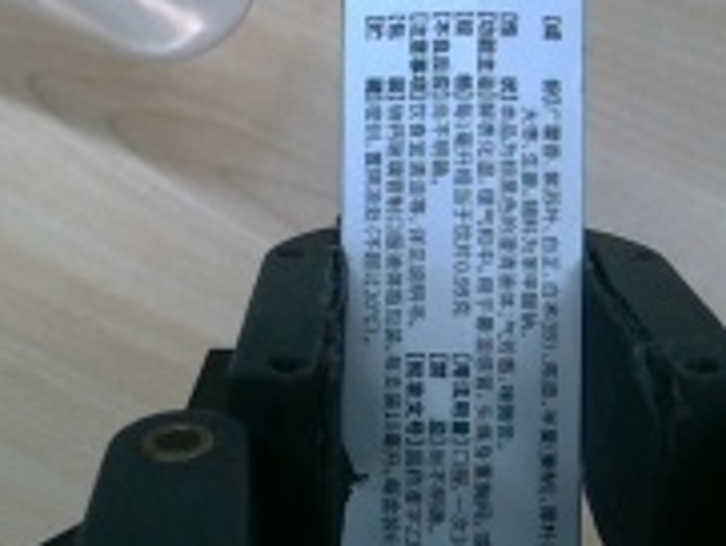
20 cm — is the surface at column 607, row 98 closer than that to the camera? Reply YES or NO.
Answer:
NO
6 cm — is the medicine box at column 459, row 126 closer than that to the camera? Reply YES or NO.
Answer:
NO
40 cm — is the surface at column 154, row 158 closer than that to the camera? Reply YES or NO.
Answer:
YES
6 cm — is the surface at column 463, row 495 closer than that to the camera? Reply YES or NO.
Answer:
NO
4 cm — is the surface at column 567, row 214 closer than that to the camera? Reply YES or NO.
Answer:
NO
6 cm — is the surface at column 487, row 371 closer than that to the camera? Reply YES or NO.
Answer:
NO
